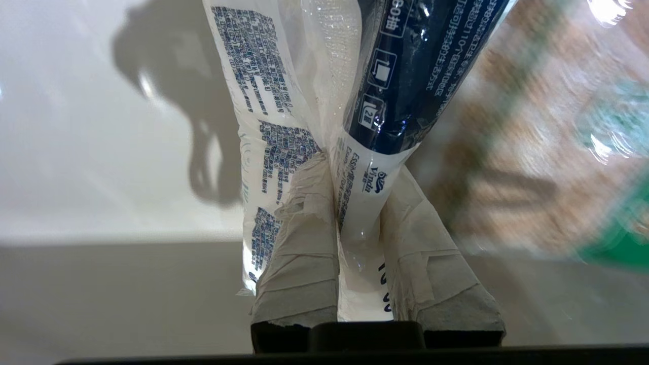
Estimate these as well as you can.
Query: Depth-wise, the spot at (x=605, y=95) or the spot at (x=113, y=190): which comes first?
(A) the spot at (x=113, y=190) (B) the spot at (x=605, y=95)
Result: B
Query: So how far is the spot at (x=580, y=138) from the spot at (x=605, y=95), in centimeters?
Result: 1.9 cm
Query: Determine whether the spot at (x=230, y=208) or the spot at (x=580, y=138) is closer to the camera.
(A) the spot at (x=580, y=138) (B) the spot at (x=230, y=208)
Result: A
Query: Depth of the spot at (x=489, y=72) from the viewer?
(A) 13.2 cm (B) 34.2 cm (C) 21.3 cm
Result: A
